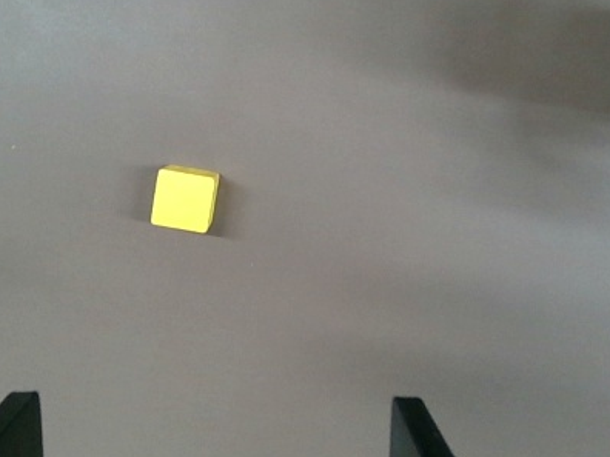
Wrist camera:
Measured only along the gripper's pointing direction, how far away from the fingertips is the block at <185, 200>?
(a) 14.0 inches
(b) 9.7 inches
(a)
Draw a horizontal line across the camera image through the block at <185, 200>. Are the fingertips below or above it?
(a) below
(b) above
(a)
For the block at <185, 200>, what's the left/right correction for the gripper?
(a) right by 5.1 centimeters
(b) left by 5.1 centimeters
(b)
